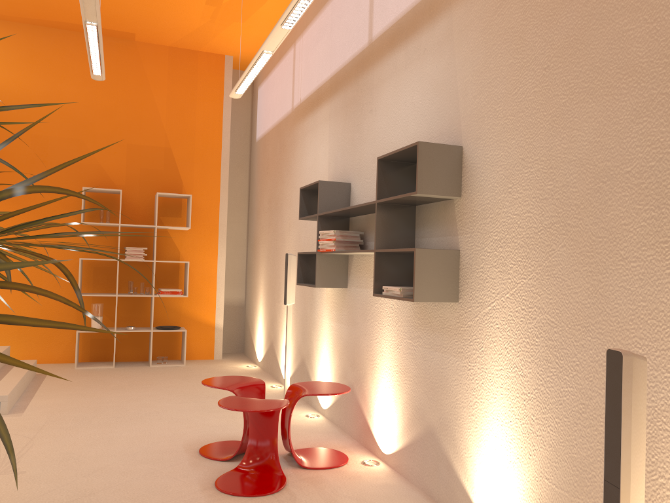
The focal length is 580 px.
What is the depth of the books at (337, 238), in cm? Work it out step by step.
Edges: (319, 237), (360, 238)
Physical span ≈ 28.7 cm
Apparent span = √((360 - 319)² + (238 - 237)²) = 41 px
Distance = focal length · physical span / apparent span = 580 · 28.7 / 41 = 406.0 cm
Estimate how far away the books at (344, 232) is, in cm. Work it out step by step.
Edges: (319, 232), (364, 233)
Physical span ≈ 31.7 cm
Apparent span = √((364 - 319)² + (233 - 232)²) = 45 px
Distance = focal length · physical span / apparent span = 580 · 31.7 / 45 = 408.6 cm
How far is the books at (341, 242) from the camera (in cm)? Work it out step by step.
Edges: (318, 242), (363, 242)
Physical span ≈ 31.7 cm
Apparent span = 363 - 318 = 45 px
Distance = focal length · physical span / apparent span = 580 · 31.7 / 45 = 408.6 cm
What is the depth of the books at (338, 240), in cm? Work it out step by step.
Edges: (318, 240), (363, 241)
Physical span ≈ 31.3 cm
Apparent span = √((363 - 318)² + (241 - 240)²) = 45 px
Distance = focal length · physical span / apparent span = 580 · 31.3 / 45 = 403.4 cm
